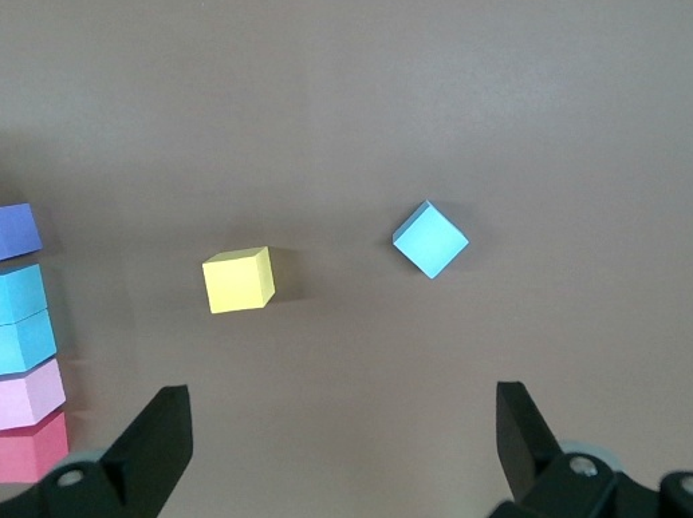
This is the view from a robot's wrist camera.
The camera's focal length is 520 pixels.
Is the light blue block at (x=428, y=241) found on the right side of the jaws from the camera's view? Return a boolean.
True

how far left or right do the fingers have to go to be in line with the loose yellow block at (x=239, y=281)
Maybe 14.3 centimetres to the left.

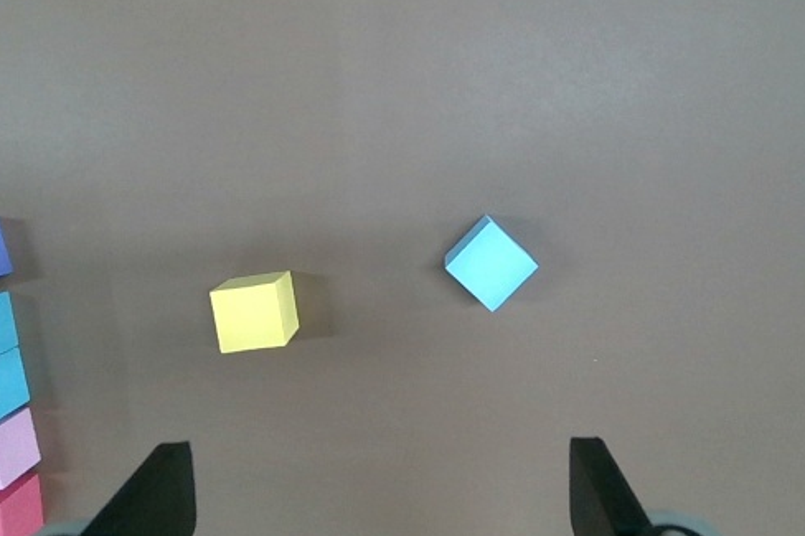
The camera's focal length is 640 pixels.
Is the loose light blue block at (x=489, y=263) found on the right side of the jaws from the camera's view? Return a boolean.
True

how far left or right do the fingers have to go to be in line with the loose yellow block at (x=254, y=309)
Maybe 14.1 centimetres to the left.

